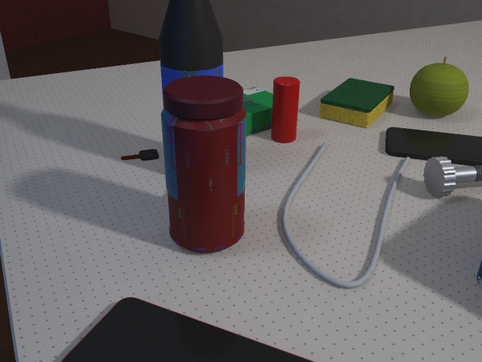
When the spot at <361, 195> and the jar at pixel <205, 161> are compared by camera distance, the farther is the spot at <361, 195>.
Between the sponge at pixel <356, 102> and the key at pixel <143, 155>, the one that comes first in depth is the key.
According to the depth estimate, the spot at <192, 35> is 0.447 m from the camera.
